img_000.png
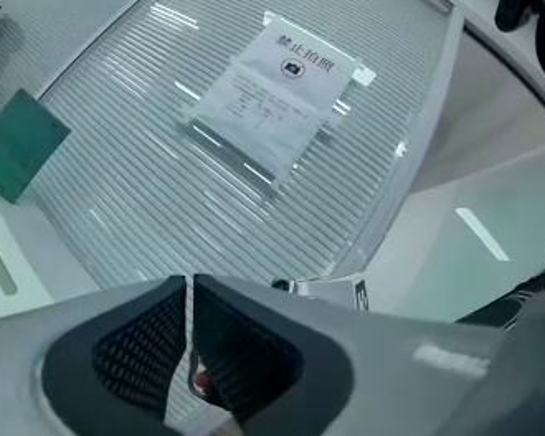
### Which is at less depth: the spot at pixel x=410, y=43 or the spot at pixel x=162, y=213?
The closer one is the spot at pixel x=162, y=213.

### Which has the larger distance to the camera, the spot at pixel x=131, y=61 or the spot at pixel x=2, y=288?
The farther one is the spot at pixel x=131, y=61.

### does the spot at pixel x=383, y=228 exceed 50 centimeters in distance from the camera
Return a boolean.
true

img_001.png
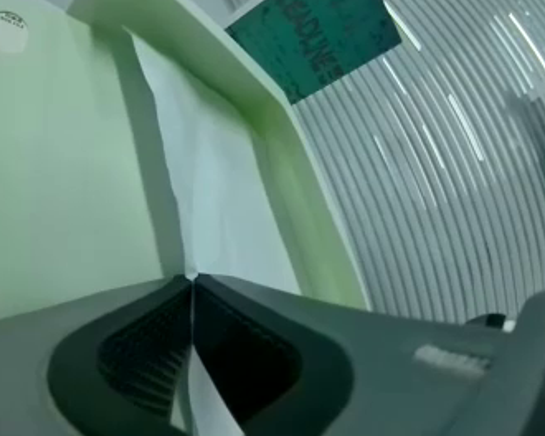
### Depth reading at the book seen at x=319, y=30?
That's 32.3 centimeters.

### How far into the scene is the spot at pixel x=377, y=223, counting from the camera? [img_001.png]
Maybe 54.4 centimeters.

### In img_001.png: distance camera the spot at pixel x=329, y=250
Its depth is about 22.3 centimeters.

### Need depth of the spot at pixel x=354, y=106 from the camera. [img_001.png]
The depth is 52.2 centimeters.

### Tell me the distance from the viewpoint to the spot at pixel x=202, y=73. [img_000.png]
I'd estimate 66.6 centimeters.

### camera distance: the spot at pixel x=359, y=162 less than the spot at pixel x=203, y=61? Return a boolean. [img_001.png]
false

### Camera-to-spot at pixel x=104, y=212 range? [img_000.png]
I'd estimate 60.4 centimeters.

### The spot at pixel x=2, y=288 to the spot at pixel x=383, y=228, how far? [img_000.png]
That's roughly 84.0 centimeters.

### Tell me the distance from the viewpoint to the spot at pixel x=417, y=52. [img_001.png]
About 45.7 centimeters.

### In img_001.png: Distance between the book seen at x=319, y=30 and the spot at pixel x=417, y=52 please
Straight line: 28.6 centimeters.

